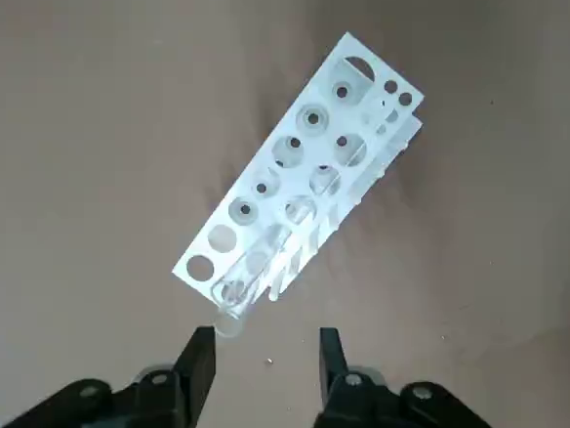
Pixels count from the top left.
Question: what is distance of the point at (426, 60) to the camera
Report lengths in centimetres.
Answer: Roughly 33.9cm from the viewpoint.

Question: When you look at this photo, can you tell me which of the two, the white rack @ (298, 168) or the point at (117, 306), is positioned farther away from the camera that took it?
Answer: Looks like the point at (117, 306).

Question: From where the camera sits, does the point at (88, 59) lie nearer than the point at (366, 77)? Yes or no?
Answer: no

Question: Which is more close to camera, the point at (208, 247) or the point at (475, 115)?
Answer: The point at (208, 247) is the nearer one.

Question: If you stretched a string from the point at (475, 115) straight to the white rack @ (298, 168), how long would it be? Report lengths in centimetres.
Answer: Straight line: 19.0cm.

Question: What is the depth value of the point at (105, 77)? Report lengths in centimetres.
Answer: The camera is 36.9cm from the point at (105, 77).

